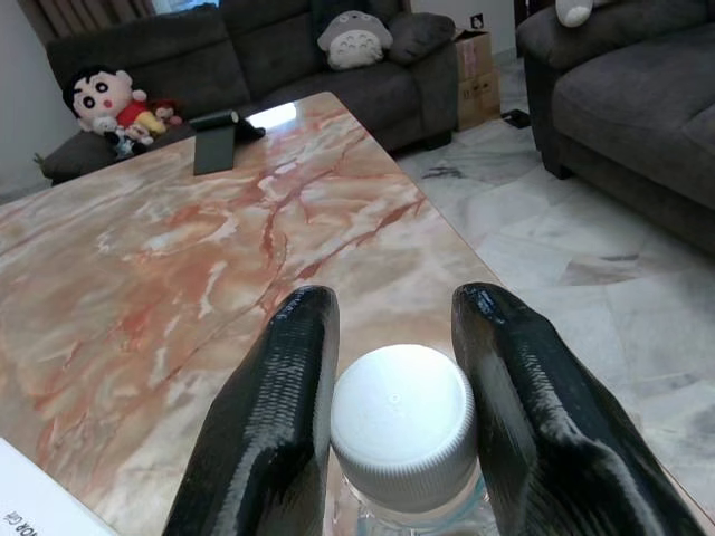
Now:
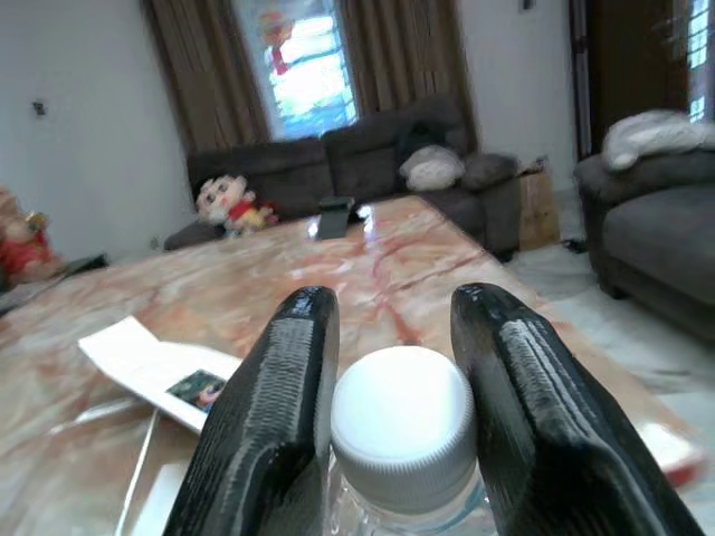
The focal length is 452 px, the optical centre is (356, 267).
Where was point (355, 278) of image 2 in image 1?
[238, 252]
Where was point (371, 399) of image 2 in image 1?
moved
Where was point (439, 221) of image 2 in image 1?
[359, 134]
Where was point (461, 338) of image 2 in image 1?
on the gripper
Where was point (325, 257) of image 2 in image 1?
[203, 207]
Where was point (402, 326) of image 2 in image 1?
hidden
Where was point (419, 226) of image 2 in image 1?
[332, 143]
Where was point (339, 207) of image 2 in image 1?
[218, 124]
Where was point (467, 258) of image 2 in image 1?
[396, 206]
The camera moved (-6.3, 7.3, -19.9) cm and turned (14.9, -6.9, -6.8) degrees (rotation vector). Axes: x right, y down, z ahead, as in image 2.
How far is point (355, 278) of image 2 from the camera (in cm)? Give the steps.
Match in image 1: (238, 252)
Lens distortion: small
With the camera's turn undone = (238, 252) rotated by (-14.9, 6.9, 6.8) degrees = (288, 359)
Parallax in y = 359 − 278 = 81 px
Pixels from centre = 359 − 267 = 92 px
Depth = (focal length × move down − pixels from centre × move ahead) / parallax = (452 × 7.3 − 92 × (-19.9)) / 81 = (3299.6 − (-1830.8)) / 81 = 5130.4 / 81 = 63.3 cm
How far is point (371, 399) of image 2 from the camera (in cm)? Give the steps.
Match in image 1: it moved, so can't triangulate
Depth by eye ≈ 8.5 cm
